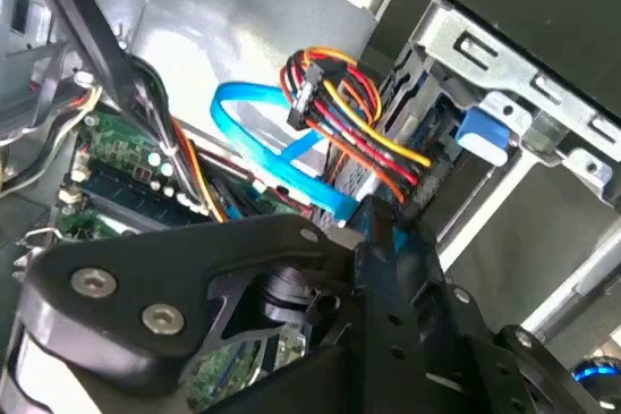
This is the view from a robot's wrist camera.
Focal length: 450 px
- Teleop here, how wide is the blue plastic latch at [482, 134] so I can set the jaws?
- 1.6 cm
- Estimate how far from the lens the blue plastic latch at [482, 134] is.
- 13.8 cm
